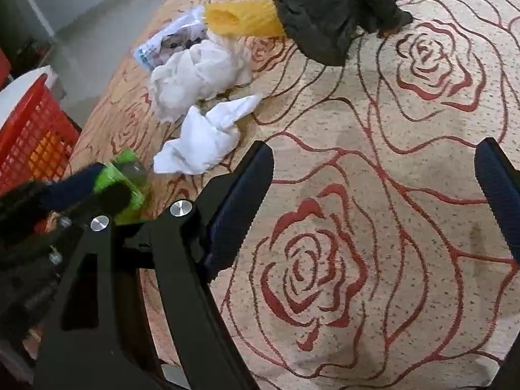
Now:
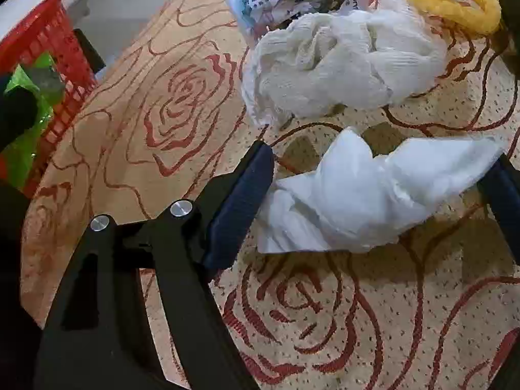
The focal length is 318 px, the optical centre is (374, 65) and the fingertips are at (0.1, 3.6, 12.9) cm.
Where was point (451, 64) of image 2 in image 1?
[268, 61]
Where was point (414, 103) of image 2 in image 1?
[242, 90]
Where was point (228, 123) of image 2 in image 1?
[152, 128]
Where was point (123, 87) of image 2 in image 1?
[96, 129]
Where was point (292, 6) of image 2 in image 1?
[168, 51]
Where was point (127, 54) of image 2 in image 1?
[96, 109]
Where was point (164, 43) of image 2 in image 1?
[118, 95]
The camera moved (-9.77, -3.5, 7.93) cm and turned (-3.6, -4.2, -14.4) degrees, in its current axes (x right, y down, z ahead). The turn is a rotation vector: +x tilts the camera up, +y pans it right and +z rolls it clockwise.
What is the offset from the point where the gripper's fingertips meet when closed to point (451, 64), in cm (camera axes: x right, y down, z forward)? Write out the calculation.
In image 1: (268, 61)
Lens distortion: small
Corrected for the turn = (268, 61) rotated by (3.6, 4.2, 14.4) degrees = (299, 18)
Parallax in x = 299 − 451 = -152 px
Pixels from centre = 299 − 374 = -75 px
Depth = (focal length × move right − pixels from centre × move ahead) / parallax = (318 × (-9.77) − (-75) × 7.93) / (-152) = (-3106.86 − (-594.75)) / (-152) = -2512.11 / (-152) = 16.5 cm
Right of the camera = (x − centre x) × depth / focal length = (451 − 374) × 16.5 / 318 = 4.0 cm
Down from the camera = (y − centre y) × depth / focal length = (64 − 65) × 16.5 / 318 = -0.1 cm
From the fingertips = (right, down, depth) − fingertips = (4.0, -0.1, 16.5) − (0.1, 3.6, 12.9) = (3.9, -3.7, 3.6) cm
Would closing now pinch that exact spot? no
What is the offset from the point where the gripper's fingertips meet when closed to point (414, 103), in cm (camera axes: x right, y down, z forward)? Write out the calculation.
In image 1: (242, 90)
Lens distortion: too large to triangulate
Depth ≈ 14.3 cm
Right of the camera = (x − centre x) × depth / focal length = (414 − 374) × 14.3 / 318 = 1.8 cm
Down from the camera = (y − centre y) × depth / focal length = (103 − 65) × 14.3 / 318 = 1.7 cm
From the fingertips = (right, down, depth) − fingertips = (1.8, 1.7, 14.3) − (0.1, 3.6, 12.9) = (1.7, -1.9, 1.4) cm
Would closing now pinch that exact spot? no
